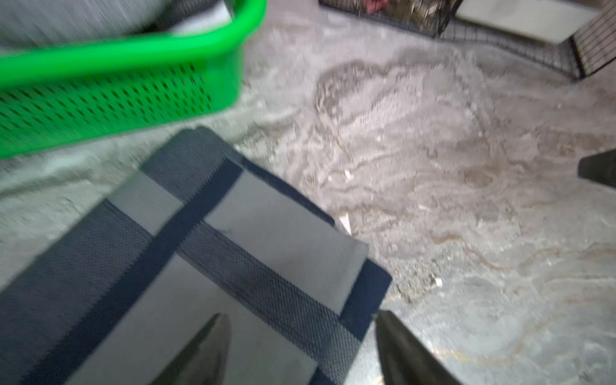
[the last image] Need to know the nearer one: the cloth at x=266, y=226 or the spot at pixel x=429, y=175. the cloth at x=266, y=226
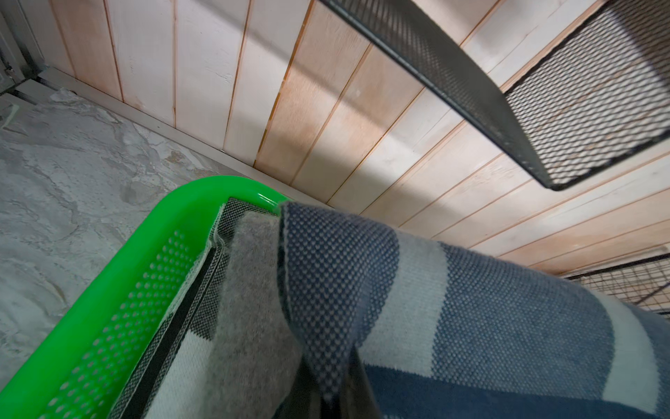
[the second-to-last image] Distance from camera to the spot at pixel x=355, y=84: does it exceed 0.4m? nope
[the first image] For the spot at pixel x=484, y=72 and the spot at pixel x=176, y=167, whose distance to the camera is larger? the spot at pixel x=484, y=72
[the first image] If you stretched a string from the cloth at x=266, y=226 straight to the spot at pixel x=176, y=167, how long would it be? roughly 0.102m
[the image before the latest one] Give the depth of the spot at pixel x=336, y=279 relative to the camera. roughly 0.181m
